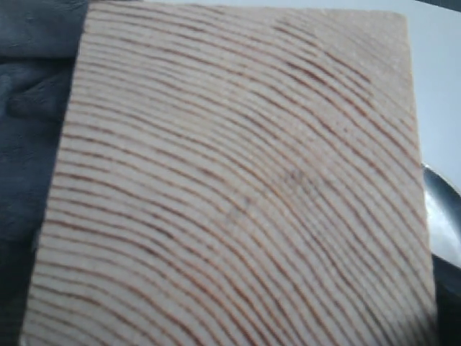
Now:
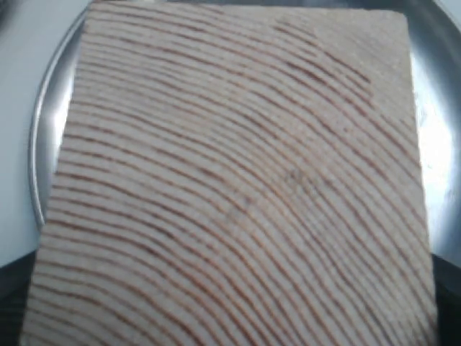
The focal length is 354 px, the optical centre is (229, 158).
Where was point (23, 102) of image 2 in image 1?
hidden
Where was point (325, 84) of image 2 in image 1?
moved
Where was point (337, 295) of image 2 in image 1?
moved
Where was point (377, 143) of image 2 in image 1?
moved
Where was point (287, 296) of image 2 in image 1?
moved
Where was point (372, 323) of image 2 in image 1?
moved
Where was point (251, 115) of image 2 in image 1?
moved
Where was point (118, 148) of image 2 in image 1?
moved
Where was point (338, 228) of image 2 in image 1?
moved
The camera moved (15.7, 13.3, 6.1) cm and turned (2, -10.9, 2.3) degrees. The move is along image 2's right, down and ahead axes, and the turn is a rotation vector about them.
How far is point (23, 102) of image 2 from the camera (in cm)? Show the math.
In image 1: hidden, so can't triangulate
Depth: about 22.7 cm
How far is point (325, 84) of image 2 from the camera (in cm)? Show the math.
In image 1: it moved, so can't triangulate
Depth: about 7.3 cm
